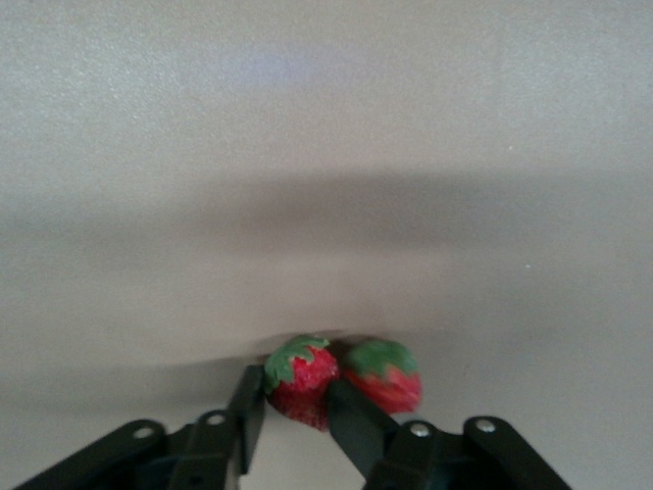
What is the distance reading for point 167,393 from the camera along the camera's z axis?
0.162 meters

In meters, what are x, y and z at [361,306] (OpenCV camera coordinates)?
(0.013, 0.025, 0.162)

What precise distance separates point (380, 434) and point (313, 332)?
58 mm

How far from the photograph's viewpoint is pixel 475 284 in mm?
165

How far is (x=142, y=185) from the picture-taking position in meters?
0.141

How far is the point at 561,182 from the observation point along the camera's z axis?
0.158 m

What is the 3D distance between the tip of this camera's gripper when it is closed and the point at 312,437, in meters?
0.028

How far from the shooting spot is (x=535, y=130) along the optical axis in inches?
5.98

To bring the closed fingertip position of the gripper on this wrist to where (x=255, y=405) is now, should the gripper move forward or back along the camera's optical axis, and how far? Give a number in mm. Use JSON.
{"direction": "back", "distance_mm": 25}

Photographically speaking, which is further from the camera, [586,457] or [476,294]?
[586,457]

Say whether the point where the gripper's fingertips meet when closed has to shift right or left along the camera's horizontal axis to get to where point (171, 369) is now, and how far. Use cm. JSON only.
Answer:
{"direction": "left", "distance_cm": 5.3}

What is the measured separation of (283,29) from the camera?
133mm

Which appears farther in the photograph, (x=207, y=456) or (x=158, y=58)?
(x=158, y=58)

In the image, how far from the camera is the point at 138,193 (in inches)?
5.57

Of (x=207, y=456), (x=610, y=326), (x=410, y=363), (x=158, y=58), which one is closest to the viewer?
(x=207, y=456)

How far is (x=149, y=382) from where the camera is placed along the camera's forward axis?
16.0 cm

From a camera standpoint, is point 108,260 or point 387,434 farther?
point 108,260

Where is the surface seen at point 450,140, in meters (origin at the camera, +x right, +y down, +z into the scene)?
(0.046, -0.040, 0.149)

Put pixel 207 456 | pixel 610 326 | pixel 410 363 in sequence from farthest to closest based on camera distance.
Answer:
pixel 610 326 → pixel 410 363 → pixel 207 456

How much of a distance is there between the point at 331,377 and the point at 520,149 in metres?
0.114

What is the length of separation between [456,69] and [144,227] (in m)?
0.128

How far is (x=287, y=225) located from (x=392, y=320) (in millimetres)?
59

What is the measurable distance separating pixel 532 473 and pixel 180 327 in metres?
0.126

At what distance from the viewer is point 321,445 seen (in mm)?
176

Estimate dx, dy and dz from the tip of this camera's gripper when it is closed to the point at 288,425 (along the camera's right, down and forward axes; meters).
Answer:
(-0.007, 0.018, 0.008)

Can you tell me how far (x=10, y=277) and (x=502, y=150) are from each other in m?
0.191

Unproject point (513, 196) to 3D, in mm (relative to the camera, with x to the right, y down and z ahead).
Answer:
(74, -20, 158)
